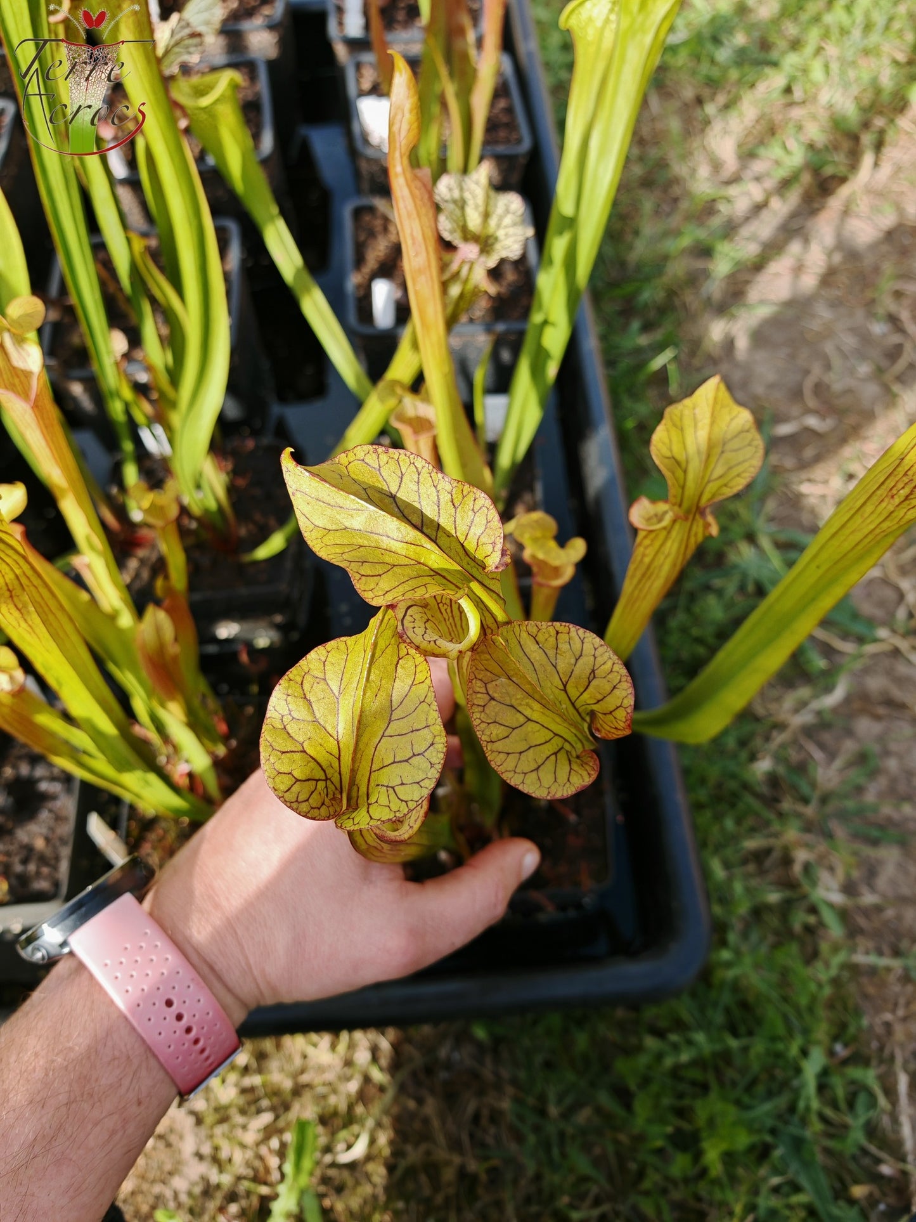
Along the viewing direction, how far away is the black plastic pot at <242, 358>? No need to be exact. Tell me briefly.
Around 508 mm.
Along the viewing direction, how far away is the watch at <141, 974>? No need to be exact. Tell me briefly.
Around 332 mm.
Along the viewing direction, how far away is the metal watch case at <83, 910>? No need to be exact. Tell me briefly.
Around 335 mm.
